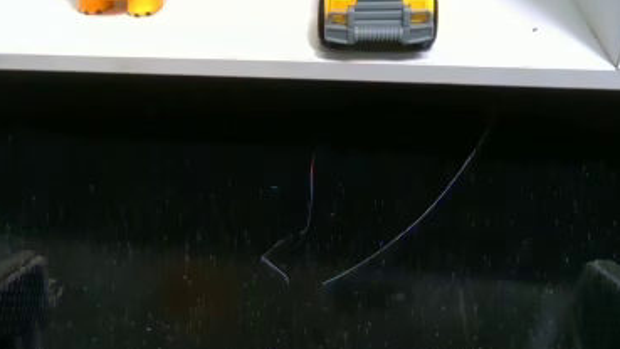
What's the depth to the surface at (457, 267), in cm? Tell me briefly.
Relative to the camera, the surface at (457, 267) sits at a depth of 29.7 cm.
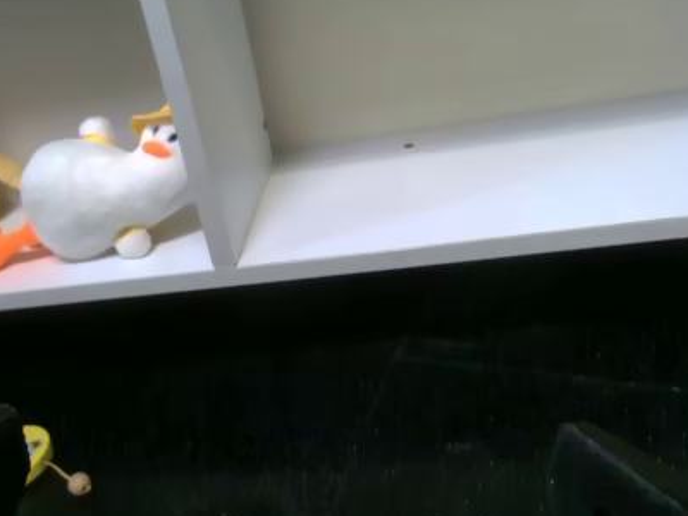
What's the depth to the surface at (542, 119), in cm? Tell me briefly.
Relative to the camera, the surface at (542, 119) sits at a depth of 46.6 cm.
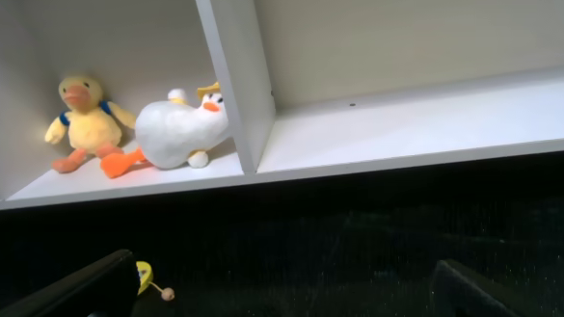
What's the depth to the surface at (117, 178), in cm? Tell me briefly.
Relative to the camera, the surface at (117, 178) sits at a depth of 37.1 cm.
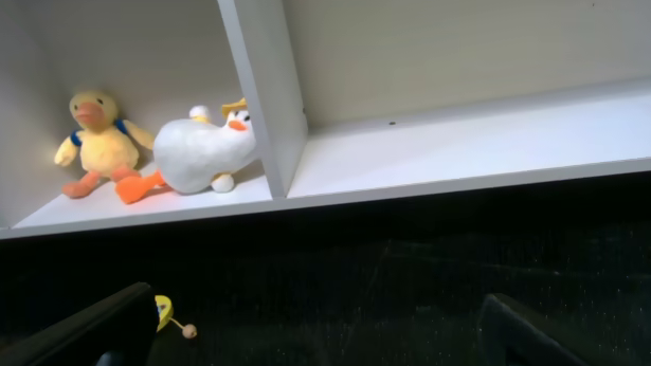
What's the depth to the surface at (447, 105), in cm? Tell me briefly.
Relative to the camera, the surface at (447, 105) sits at a depth of 47.7 cm.
